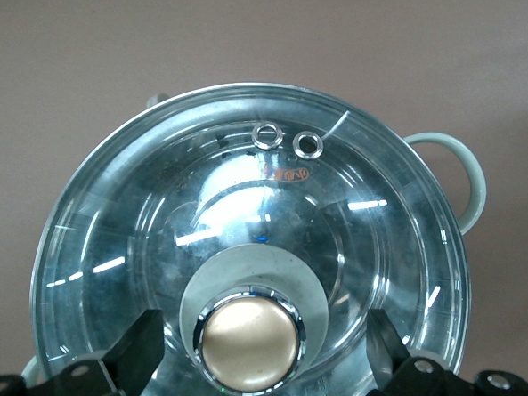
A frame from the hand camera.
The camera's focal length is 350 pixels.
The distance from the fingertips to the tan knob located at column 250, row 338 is 2 cm.
